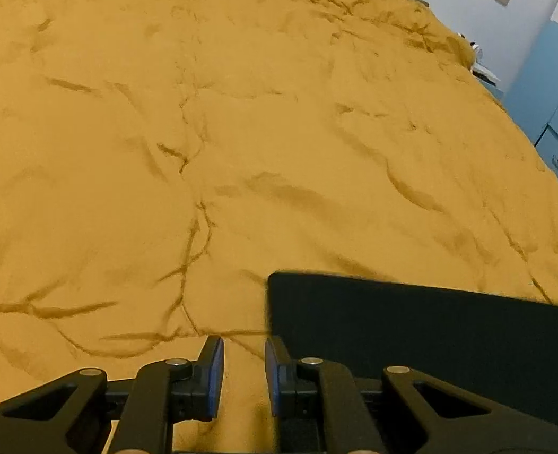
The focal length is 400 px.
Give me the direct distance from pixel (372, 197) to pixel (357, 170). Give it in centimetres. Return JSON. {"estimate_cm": 4.1}
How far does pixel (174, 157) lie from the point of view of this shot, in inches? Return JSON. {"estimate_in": 12.4}
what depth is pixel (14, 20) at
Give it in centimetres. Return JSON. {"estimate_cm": 46.4}
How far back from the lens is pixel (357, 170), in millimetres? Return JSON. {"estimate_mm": 383}
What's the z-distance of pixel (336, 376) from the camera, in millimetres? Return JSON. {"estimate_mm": 97}
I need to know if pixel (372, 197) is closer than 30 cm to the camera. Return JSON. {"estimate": false}
